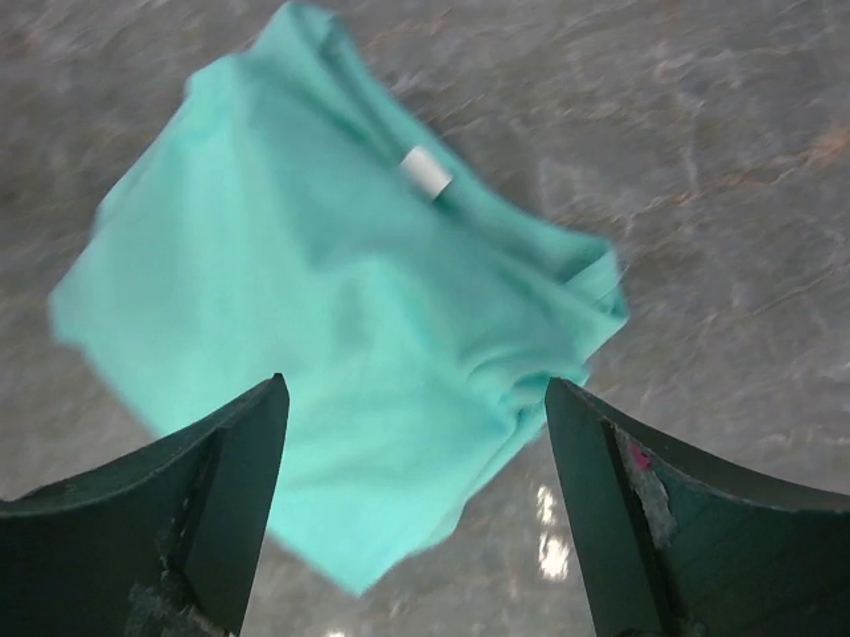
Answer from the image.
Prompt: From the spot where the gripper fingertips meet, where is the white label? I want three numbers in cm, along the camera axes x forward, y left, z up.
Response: (9.2, -0.1, 9.3)

